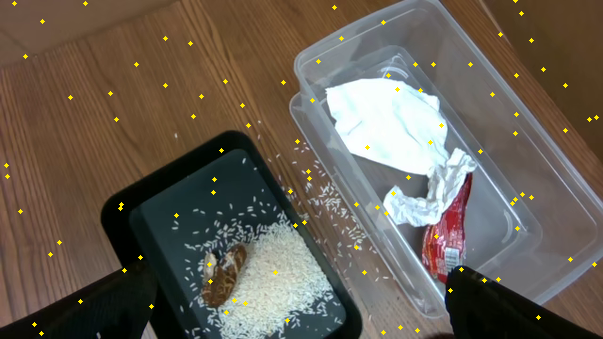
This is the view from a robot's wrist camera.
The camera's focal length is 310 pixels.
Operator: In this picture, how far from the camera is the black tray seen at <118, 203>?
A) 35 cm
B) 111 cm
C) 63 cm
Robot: A
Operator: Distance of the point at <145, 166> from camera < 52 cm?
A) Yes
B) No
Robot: A
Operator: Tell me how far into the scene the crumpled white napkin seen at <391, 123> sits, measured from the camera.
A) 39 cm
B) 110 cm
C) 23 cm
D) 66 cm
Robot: A
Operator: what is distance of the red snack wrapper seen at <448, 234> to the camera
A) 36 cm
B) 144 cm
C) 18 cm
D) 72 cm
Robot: A
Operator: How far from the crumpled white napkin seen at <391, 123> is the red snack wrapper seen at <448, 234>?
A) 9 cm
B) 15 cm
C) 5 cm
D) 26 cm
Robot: B
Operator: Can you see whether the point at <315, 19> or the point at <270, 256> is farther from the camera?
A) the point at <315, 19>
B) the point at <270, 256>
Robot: A
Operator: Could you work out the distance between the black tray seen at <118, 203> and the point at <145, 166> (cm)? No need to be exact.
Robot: 6 cm.
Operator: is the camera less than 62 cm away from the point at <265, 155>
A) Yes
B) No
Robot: A
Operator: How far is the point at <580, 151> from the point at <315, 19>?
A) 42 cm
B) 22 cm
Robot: A
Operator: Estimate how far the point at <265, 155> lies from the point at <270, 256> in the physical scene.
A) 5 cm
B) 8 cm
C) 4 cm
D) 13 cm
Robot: D
